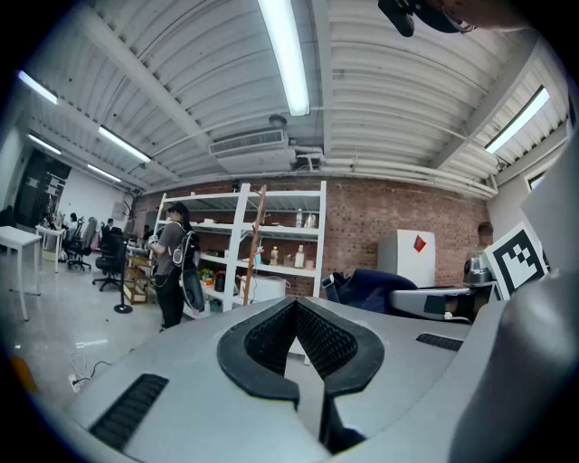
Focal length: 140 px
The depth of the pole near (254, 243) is 1.03m.
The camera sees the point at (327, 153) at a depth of 1.86m.
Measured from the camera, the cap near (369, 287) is 0.18m away.
